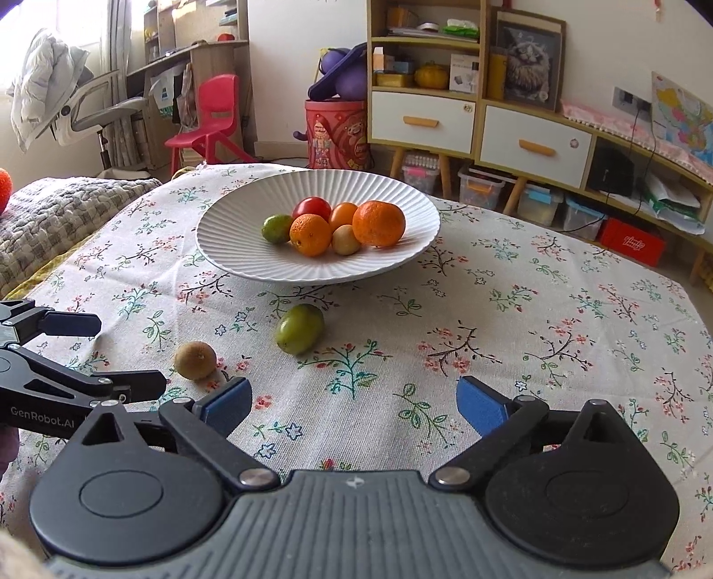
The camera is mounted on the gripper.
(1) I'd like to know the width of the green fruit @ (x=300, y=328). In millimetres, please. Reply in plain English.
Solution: For the green fruit @ (x=300, y=328), the width is 35mm.
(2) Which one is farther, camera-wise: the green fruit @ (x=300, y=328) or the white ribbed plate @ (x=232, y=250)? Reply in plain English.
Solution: Between the white ribbed plate @ (x=232, y=250) and the green fruit @ (x=300, y=328), the one that lies farther from the camera is the white ribbed plate.
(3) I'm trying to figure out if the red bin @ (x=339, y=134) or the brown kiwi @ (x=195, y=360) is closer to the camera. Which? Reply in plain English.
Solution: Of the red bin @ (x=339, y=134) and the brown kiwi @ (x=195, y=360), the one in front from the camera's view is the brown kiwi.
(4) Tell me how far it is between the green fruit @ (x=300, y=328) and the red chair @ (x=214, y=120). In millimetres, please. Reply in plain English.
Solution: The green fruit @ (x=300, y=328) and the red chair @ (x=214, y=120) are 1489mm apart.
